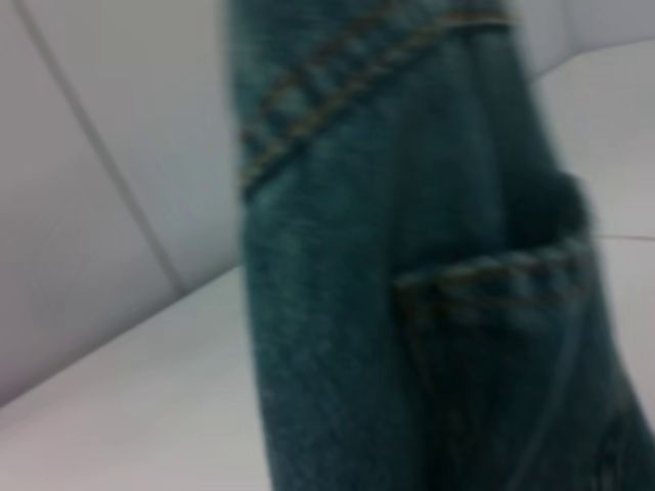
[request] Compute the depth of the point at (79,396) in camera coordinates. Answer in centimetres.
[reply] 57.5 centimetres
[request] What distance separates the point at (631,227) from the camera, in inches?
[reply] 18.0 inches
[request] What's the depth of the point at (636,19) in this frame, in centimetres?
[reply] 90.2 centimetres
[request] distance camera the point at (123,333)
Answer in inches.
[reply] 26.8 inches
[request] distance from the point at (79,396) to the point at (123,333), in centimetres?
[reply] 11.5 centimetres
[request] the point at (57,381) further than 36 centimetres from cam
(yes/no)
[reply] yes
